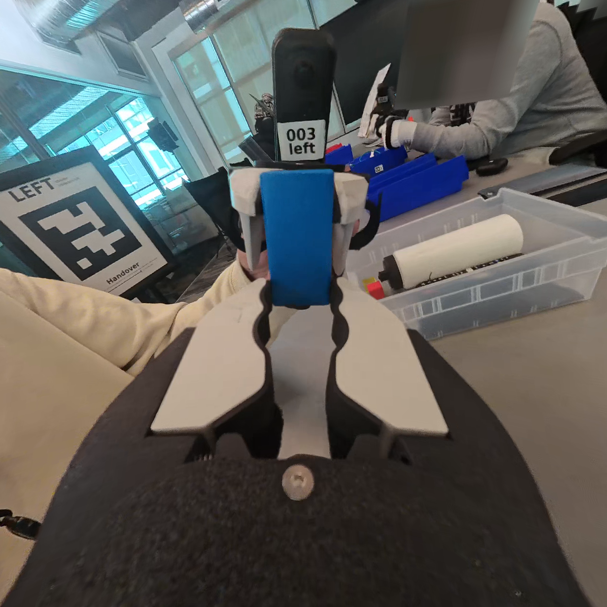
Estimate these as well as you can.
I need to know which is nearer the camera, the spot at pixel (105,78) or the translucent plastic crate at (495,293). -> The translucent plastic crate at (495,293).
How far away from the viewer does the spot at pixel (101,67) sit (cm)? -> 306.5 centimeters.
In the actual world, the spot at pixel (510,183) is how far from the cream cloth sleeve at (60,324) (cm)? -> 94.9 centimeters.
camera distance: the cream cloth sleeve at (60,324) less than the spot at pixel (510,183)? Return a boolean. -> True
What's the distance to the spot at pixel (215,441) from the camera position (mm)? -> 63 millimeters.
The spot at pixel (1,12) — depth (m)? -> 2.164 meters.
